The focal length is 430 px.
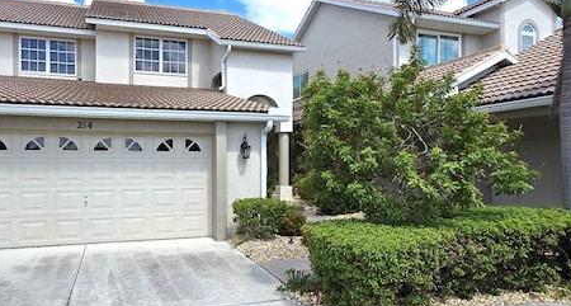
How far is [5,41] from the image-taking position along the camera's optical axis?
13.5 m

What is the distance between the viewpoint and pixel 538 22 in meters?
19.2

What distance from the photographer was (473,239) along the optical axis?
18.2 ft

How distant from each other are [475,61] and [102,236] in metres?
11.0

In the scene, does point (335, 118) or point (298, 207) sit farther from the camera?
point (298, 207)

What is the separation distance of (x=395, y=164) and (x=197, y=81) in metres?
10.5

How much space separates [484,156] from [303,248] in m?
4.60

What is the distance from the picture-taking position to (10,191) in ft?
30.2

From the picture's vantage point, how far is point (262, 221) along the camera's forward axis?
10.0 meters

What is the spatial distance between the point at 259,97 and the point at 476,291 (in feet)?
36.9

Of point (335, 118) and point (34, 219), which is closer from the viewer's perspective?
point (335, 118)

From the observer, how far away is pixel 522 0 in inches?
735

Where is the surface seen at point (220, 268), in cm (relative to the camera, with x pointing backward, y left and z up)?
(-779, 118, -209)

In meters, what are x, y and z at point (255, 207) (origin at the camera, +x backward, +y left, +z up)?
(-9.99, 0.69, -1.26)

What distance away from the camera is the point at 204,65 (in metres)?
15.2

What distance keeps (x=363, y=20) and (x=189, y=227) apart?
492 inches

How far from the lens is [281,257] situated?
28.4 ft

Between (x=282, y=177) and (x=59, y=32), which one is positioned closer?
(x=59, y=32)

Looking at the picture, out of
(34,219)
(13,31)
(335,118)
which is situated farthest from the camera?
(13,31)

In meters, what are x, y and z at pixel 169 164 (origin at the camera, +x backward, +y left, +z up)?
(-10.40, 2.80, -0.28)

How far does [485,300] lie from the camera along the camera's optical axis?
564cm

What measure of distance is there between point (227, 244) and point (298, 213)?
194cm

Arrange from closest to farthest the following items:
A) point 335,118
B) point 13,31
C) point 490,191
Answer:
point 335,118, point 490,191, point 13,31
